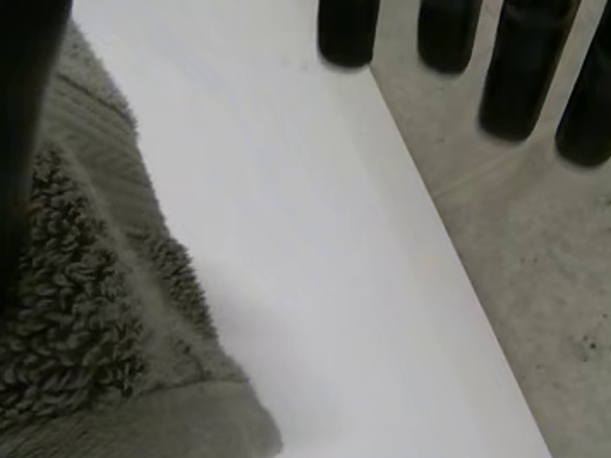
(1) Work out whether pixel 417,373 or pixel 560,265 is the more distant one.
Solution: Pixel 560,265
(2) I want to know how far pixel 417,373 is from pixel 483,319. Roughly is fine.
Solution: 199 millimeters
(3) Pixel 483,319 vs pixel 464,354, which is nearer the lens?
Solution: Pixel 464,354
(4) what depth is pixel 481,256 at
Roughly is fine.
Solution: 672 millimeters
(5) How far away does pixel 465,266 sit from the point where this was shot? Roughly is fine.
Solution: 679 millimeters
